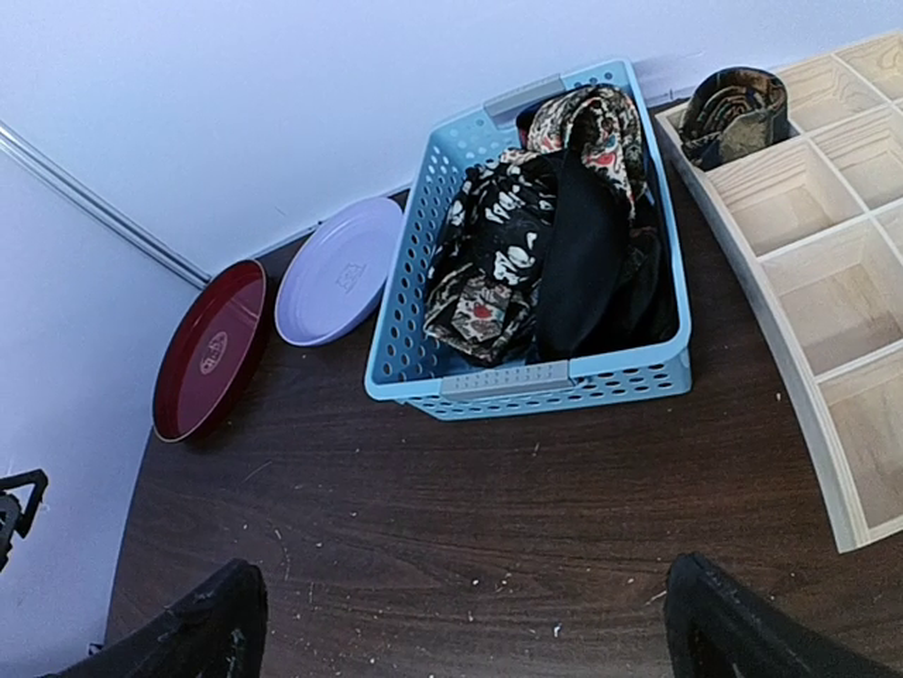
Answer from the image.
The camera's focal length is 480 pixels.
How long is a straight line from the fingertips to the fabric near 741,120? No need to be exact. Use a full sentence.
Distance from the claw tips to the fabric near 741,120 is estimated at 12 in.

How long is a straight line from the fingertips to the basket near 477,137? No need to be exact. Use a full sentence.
Distance from the claw tips to the basket near 477,137 is estimated at 17 in.

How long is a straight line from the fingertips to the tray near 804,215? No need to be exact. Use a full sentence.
Distance from the claw tips to the tray near 804,215 is estimated at 14 in.

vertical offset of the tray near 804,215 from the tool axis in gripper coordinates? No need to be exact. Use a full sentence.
The up/down move of the end effector in its own frame that lines it up with the tray near 804,215 is 2 in up.

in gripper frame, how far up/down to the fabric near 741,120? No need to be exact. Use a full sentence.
The up/down offset of the fabric near 741,120 from the tool axis, in gripper coordinates, is 5 in up.

